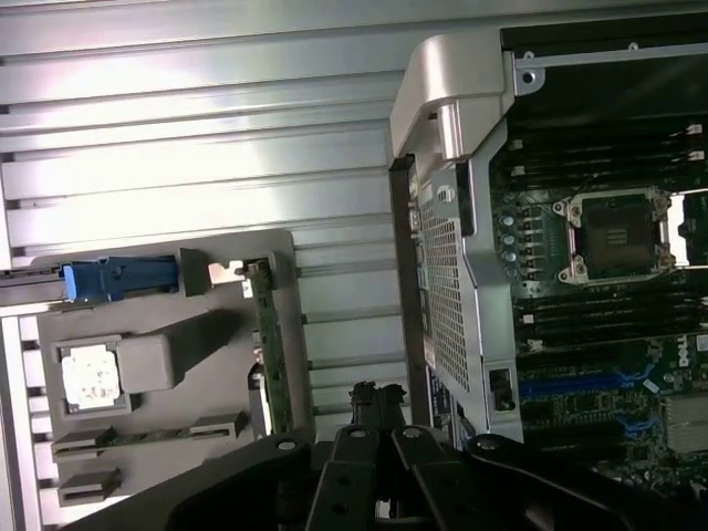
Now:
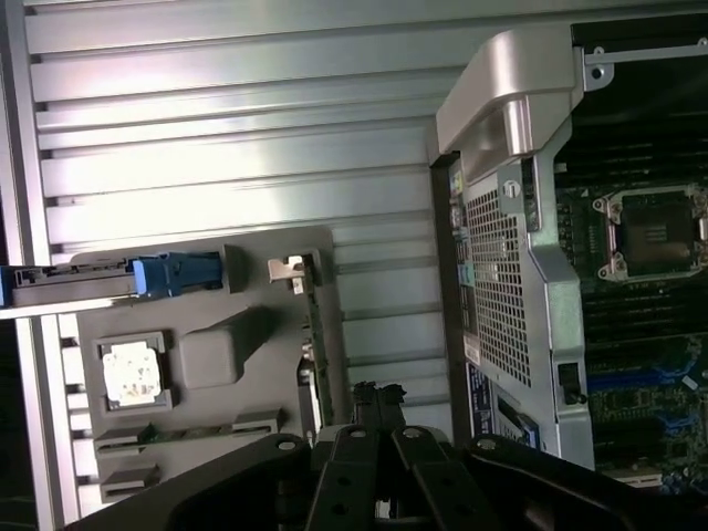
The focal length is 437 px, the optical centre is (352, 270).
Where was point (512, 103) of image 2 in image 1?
[445, 107]
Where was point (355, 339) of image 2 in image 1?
[317, 342]
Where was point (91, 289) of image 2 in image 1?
[24, 294]
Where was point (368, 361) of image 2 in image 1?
[331, 364]
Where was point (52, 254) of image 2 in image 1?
[13, 257]
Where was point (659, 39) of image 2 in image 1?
[589, 44]
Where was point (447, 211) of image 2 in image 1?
[405, 214]
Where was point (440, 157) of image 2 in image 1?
[396, 160]
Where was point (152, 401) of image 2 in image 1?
[111, 404]
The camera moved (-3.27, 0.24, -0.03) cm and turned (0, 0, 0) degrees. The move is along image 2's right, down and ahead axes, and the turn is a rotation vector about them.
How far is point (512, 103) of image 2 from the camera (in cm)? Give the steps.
In image 1: (445, 107)
Lens distortion: small
Corrected for the turn = (445, 107) rotated by (0, 0, 0) degrees = (445, 107)
Disparity in x = 445 - 512 = -67 px
Pixels from centre = 445 - 352 = 93 px
Depth = (focal length * move right - pixels from centre * move ahead) / disparity = (437 * (-3.27) - 93 * (-0.03)) / (-67) = (-1428.99 - (-2.79)) / (-67) = -1426.2 / (-67) = 21.3 cm
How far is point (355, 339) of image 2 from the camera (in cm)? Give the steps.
In image 1: (317, 342)
Lens distortion: small
Corrected for the turn = (317, 342) rotated by (0, 0, 0) degrees = (317, 342)
Disparity in x = 317 - 355 = -38 px
Pixels from centre = 317 - 352 = -35 px
Depth = (focal length * move right - pixels from centre * move ahead) / disparity = (437 * (-3.27) - (-35) * (-0.03)) / (-38) = (-1428.99 - 1.05) / (-38) = -1430.04 / (-38) = 37.6 cm
